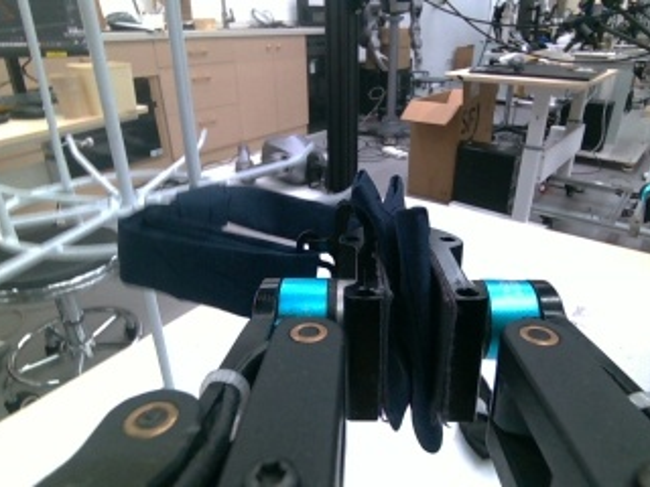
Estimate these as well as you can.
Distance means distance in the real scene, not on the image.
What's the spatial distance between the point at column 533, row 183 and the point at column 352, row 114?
Roughly 1.02 meters
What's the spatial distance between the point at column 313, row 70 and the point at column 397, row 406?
Roughly 3.67 meters
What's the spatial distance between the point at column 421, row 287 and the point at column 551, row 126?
Roughly 2.69 meters
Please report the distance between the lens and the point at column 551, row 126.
Roughly 2.38 meters
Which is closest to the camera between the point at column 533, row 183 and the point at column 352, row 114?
The point at column 352, row 114
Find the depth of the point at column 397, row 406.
Roughly 0.09 meters
